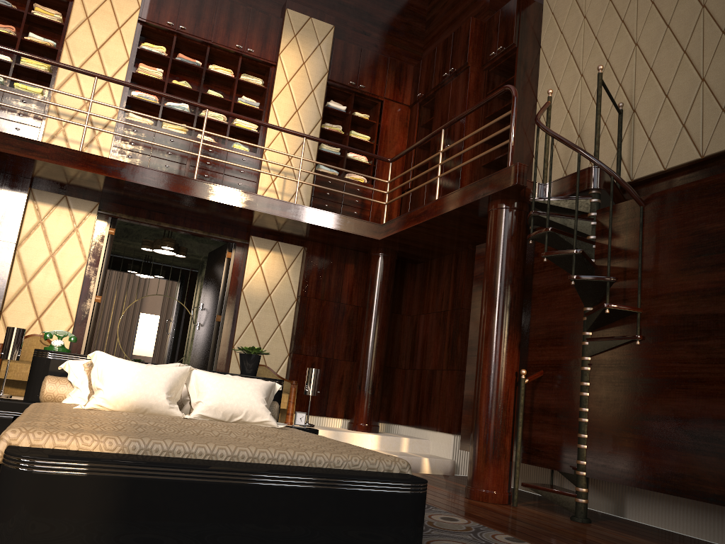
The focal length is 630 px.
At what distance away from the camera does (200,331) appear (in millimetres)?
6963

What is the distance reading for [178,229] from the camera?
253 inches

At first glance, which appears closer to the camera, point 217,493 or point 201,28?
point 217,493

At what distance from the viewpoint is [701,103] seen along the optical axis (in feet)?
14.5

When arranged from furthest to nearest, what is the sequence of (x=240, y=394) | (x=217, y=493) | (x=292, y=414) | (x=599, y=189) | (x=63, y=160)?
(x=292, y=414), (x=63, y=160), (x=599, y=189), (x=240, y=394), (x=217, y=493)

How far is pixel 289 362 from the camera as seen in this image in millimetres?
6553

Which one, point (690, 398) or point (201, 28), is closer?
point (690, 398)

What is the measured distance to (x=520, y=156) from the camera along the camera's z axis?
19.7 feet

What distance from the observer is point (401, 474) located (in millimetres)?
2388

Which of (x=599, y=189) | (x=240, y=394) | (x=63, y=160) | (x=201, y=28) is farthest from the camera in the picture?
(x=201, y=28)

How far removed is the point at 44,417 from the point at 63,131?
4.40 metres

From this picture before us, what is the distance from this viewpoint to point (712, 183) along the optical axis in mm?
3566

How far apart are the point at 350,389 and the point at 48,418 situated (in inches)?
180

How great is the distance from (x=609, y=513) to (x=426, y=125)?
15.5 feet

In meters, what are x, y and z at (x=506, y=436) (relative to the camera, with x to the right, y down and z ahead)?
(1.02, 1.16, 4.43)

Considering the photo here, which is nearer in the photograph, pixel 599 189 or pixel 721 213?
pixel 721 213

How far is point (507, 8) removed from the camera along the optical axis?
21.1ft

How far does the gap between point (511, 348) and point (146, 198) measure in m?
3.62

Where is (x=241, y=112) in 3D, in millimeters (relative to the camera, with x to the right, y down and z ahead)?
(-1367, -1808, 7109)

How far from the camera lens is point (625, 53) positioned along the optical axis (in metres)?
5.19

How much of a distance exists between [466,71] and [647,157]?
100.0 inches

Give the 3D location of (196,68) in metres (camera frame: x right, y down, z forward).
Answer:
(-1.80, -2.20, 6.80)

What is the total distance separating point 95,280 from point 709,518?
5.37 meters
